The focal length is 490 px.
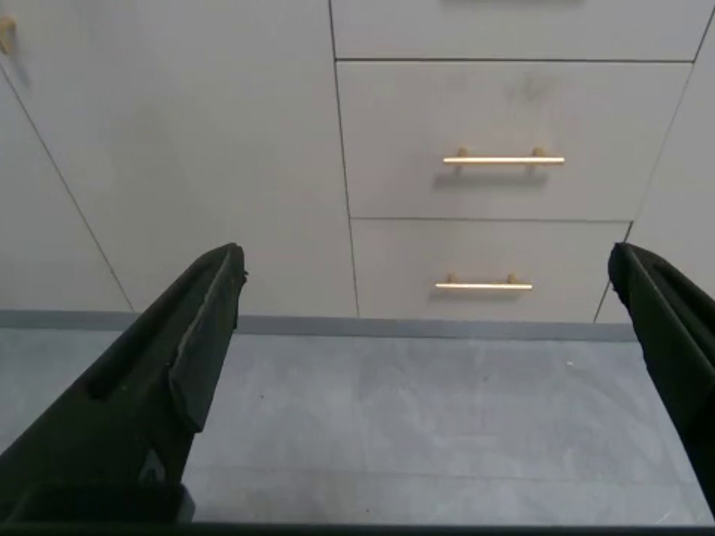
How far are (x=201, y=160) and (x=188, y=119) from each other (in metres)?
0.059

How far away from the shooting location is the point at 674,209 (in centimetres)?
65.2

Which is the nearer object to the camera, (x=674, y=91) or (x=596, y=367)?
(x=674, y=91)

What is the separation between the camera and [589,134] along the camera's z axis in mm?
584

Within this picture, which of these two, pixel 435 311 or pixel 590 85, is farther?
pixel 435 311

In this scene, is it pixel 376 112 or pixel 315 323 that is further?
pixel 315 323

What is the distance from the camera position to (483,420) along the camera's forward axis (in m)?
0.743

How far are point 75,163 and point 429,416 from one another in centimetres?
62.8

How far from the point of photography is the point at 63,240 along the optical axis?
81.1cm

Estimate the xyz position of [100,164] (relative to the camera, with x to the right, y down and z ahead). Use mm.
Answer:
(-350, -142, 693)

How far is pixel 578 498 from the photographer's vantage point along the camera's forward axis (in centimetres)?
65.2

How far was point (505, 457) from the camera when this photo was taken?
0.700m

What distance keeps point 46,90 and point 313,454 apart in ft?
1.963

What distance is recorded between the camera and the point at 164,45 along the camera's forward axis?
22.16 inches

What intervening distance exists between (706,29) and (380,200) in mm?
422

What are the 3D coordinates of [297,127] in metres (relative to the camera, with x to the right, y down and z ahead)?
(-0.075, -0.177, 0.619)

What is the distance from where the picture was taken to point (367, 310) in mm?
864

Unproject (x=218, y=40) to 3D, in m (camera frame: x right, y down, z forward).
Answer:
(-0.154, -0.253, 0.551)

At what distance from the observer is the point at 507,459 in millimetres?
698

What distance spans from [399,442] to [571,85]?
1.782ft

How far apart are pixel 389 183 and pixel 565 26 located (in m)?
0.279
